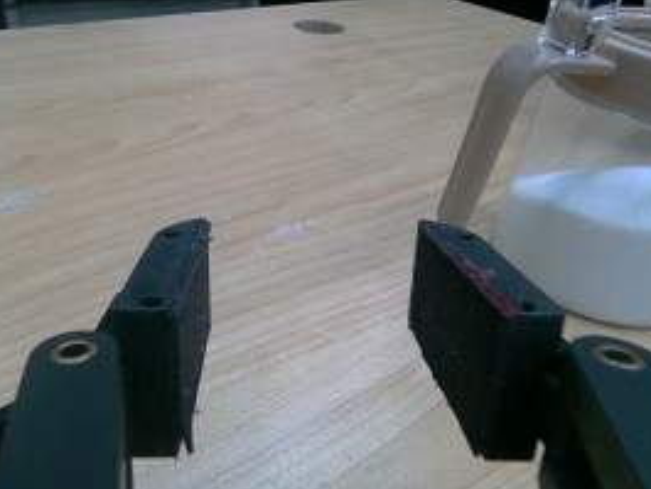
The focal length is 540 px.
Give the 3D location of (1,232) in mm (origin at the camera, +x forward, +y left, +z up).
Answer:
(203, 133, 5)

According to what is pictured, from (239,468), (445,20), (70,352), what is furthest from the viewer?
(445,20)

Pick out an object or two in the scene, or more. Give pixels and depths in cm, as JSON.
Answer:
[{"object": "jar", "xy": [637, 219], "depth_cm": 18.5}]

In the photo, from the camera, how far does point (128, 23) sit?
45.5cm

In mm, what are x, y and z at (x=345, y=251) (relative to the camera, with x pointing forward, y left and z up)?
(224, -7, -3)

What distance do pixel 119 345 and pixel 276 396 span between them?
97 millimetres

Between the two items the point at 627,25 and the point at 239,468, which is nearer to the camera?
the point at 239,468

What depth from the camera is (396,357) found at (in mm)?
181

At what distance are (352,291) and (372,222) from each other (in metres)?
0.050

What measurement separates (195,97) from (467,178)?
0.212 meters

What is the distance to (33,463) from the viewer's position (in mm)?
48

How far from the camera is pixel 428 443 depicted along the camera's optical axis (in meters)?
0.156

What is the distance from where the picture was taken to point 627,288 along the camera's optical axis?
7.83 inches

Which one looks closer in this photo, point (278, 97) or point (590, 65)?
point (590, 65)

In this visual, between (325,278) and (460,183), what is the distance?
0.199 feet

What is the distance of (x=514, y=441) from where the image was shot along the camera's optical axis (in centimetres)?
8.0

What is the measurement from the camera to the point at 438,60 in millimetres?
458

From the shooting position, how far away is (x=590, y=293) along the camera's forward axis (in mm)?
204
